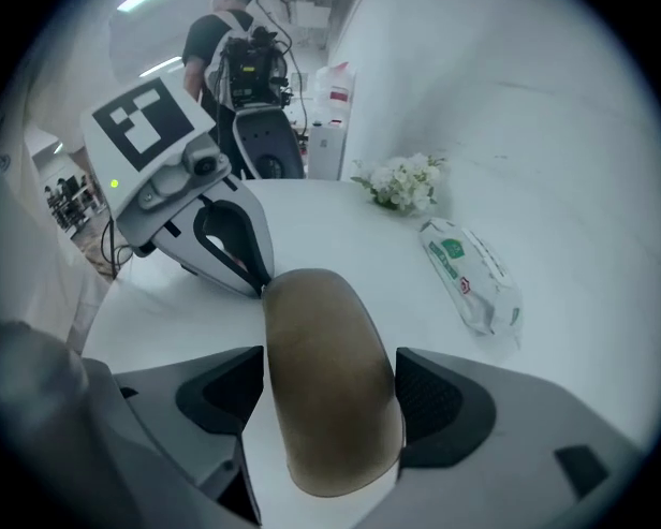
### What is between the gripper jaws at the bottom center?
A smooth, brown, rounded oblong object.

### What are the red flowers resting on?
The flowers are white, not red, and they rest on a white table.

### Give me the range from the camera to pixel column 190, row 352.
11.1 cm

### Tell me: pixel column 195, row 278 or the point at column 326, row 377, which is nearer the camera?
The point at column 326, row 377

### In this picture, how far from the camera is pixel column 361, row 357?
7.2 cm

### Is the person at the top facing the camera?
No, the person has their back to the camera.

